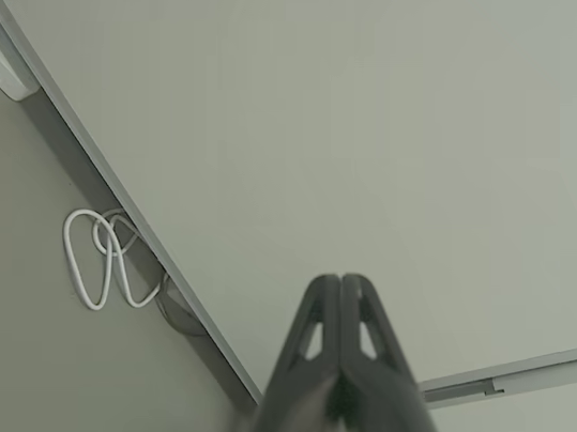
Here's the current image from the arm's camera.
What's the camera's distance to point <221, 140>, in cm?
about 73.4 centimeters
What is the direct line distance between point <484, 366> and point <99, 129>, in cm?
about 70.7 centimeters
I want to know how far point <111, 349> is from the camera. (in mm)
about 779 millimeters
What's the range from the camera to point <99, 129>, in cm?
about 76.1 centimeters
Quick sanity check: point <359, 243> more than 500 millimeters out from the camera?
yes
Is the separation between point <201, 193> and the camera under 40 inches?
yes
